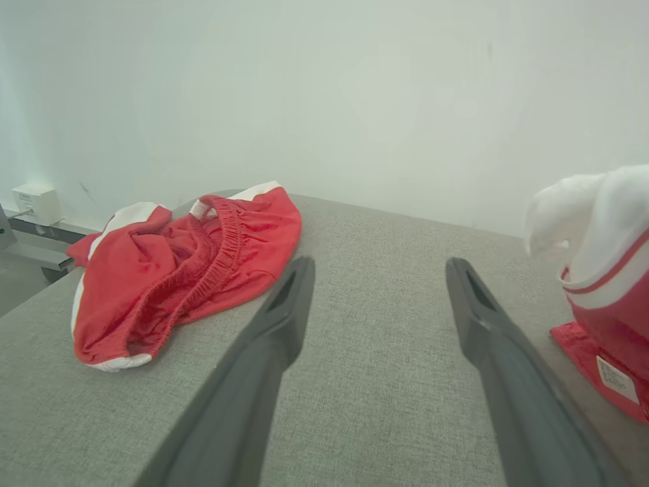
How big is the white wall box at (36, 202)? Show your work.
Actual size ≈ 10.9 cm
Edge pixels: (30, 183), (44, 225)
Size in the image = √((44 − 30)² + (225 − 183)²) = 44 px
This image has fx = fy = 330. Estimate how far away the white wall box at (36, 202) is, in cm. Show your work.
Distance = focal length × actual size ÷ size in the image = 330 × 10.9 ÷ 44 = 81.8 cm
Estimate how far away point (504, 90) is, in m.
0.55
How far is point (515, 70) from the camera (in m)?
0.53
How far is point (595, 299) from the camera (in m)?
0.16
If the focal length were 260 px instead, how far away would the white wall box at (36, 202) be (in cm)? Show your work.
Distance = focal length × actual size ÷ size in the image = 260 × 10.9 ÷ 44 = 64.4 cm
